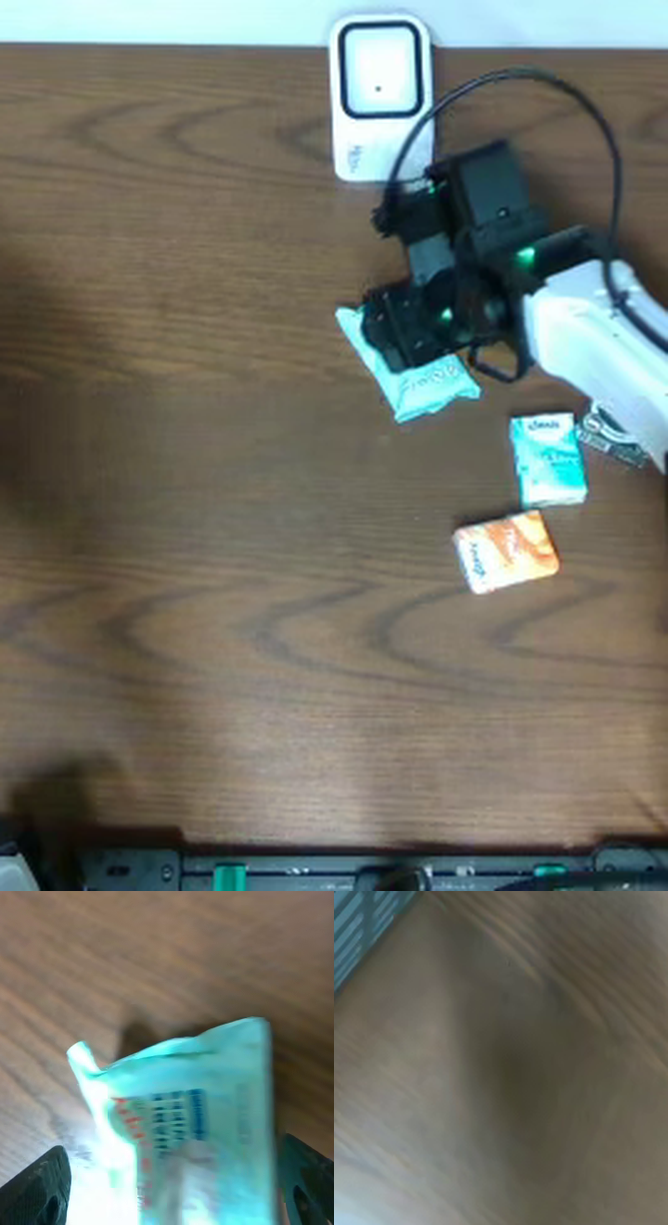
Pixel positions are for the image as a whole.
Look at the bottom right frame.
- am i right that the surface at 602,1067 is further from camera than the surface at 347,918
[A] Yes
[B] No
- A
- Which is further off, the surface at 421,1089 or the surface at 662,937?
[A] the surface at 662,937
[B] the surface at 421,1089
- A
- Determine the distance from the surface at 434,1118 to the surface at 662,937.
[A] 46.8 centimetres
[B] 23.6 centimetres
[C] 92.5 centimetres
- B
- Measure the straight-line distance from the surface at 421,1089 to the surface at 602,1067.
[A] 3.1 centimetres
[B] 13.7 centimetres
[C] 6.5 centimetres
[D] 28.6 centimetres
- B
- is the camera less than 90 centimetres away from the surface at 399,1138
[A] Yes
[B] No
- A
